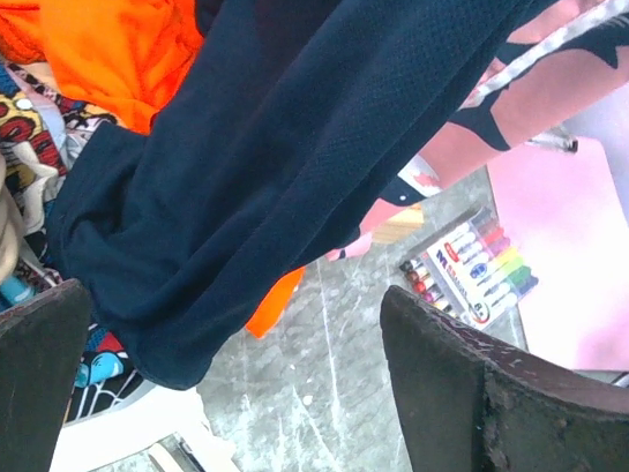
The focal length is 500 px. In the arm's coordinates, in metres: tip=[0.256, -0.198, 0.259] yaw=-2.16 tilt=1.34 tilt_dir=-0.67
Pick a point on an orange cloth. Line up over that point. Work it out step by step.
Orange cloth: pixel (87, 10)
Where the gripper would land: (126, 388)
Offset right in the picture ~ -0.071 m
Offset up in the picture ~ 0.253 m
Picture right, in the arm's axes = (cos(yaw), sin(yaw)) = (cos(-2.16), sin(-2.16)) = (-0.556, -0.831)
Picture up, in the arm's axes = (-sin(yaw), cos(yaw)) = (0.831, -0.556)
Move = offset right * picture right + offset up * picture up = -0.071 * (-0.556, -0.831) + 0.253 * (0.831, -0.556) = (0.250, -0.082) m
Target = tip + move = (0.256, -0.198) + (0.250, -0.082) = (0.506, -0.280) m
Distance to move = sqrt(0.250**2 + (-0.082)**2) = 0.263 m
Lined up to begin with (within 0.02 m)? 0.263 >= 0.02, so no
